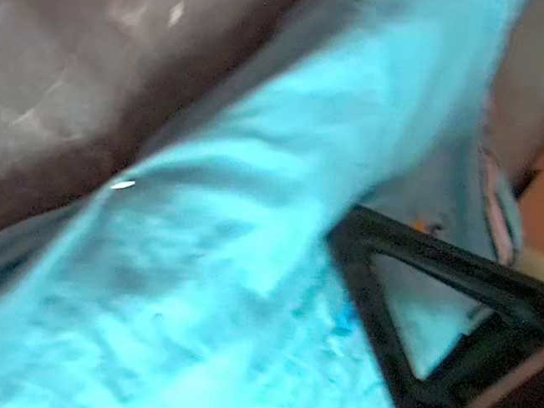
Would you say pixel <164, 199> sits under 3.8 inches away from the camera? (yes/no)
No
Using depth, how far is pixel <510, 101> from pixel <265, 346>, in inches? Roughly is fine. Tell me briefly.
About 8 inches.
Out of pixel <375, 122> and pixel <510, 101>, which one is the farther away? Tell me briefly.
I think pixel <510, 101>.
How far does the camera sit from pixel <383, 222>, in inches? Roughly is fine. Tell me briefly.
That's 9 inches.
